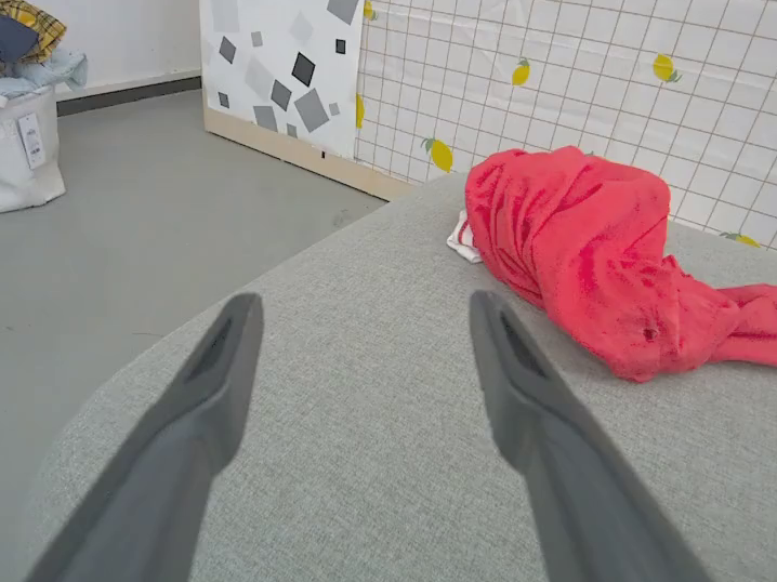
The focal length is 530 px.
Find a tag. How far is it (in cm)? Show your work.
Position in the image: (30, 135)
Edges: (26, 115), (37, 166)
Size in the image = sqrt((37 - 26)^2 + (166 - 115)^2) = 52 px
Actual size: about 11.1 cm
Depth = focal length * actual size / size in the image = 530 * 11.1 / 52 = 113.1 cm
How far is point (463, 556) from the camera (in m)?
0.210
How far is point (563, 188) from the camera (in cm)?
34.2
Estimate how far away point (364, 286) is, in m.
0.373
